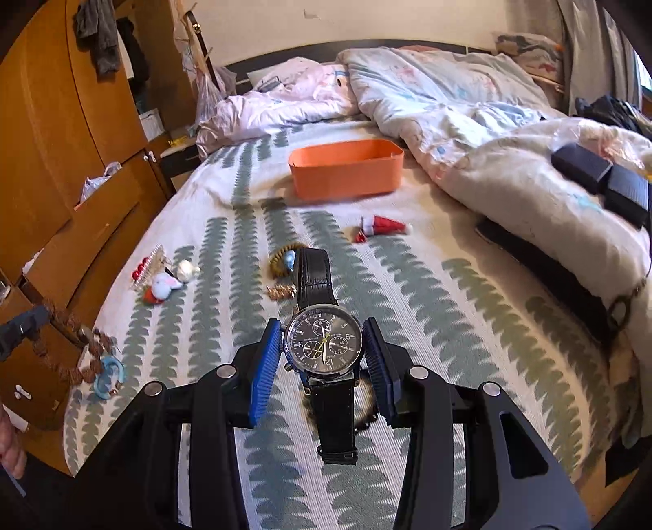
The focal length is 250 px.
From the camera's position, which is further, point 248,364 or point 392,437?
point 392,437

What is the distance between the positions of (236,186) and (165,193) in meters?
1.396

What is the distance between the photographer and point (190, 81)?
4.193ft

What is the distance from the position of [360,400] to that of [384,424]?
3.1cm

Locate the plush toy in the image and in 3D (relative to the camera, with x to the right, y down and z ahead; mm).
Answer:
(161, 289), at (-238, 41, 319)

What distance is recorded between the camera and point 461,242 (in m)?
0.321

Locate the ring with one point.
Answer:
(108,375)

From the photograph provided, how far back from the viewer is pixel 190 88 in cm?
131.5

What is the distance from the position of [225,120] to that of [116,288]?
2.684 feet

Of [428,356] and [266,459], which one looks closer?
[266,459]

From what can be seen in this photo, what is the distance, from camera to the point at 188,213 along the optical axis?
20.72 inches

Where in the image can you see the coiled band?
(278, 261)

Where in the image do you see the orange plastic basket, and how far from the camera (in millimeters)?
(346, 173), 392 millimeters

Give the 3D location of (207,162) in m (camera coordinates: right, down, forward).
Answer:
(-0.465, -0.404, 0.897)

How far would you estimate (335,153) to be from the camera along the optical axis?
0.503m

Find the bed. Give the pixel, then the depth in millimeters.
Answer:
(448, 310), 235 millimeters

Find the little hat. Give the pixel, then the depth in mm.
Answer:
(381, 226), 333 mm

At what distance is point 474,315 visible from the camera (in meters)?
0.223

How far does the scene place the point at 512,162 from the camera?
0.884 feet

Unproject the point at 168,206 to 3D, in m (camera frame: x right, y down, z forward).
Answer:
(-0.439, -0.158, 0.618)

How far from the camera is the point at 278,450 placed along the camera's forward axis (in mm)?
172

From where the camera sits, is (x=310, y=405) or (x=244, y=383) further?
(x=310, y=405)

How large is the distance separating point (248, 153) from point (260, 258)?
22.57 inches
